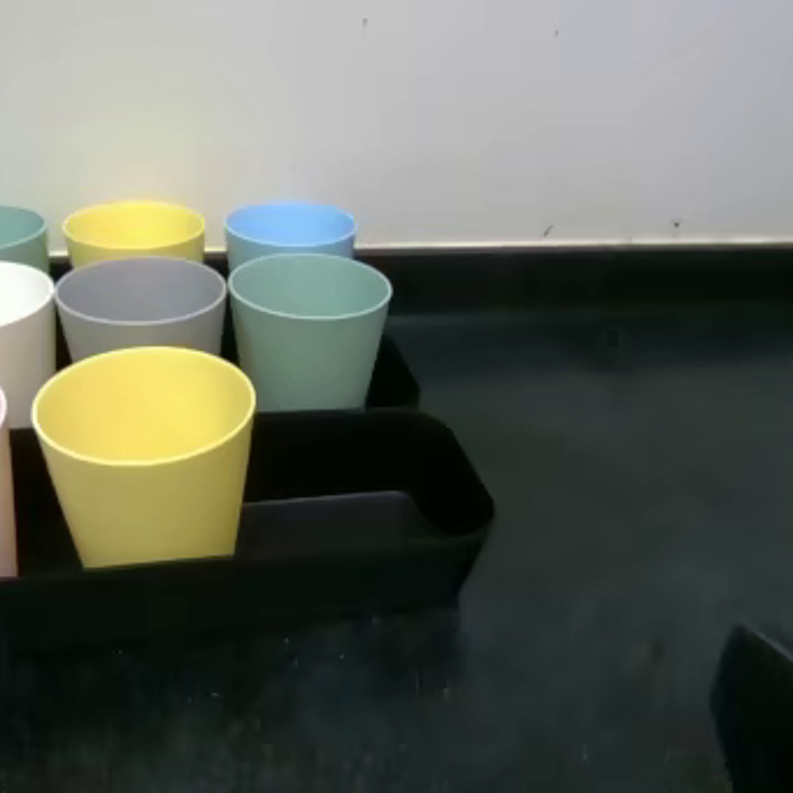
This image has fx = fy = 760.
Question: How wide is the yellow cup at pixel (x=145, y=408), for grasping purposes?
a: 0.063 m
b: 0.129 m
Answer: a: 0.063 m

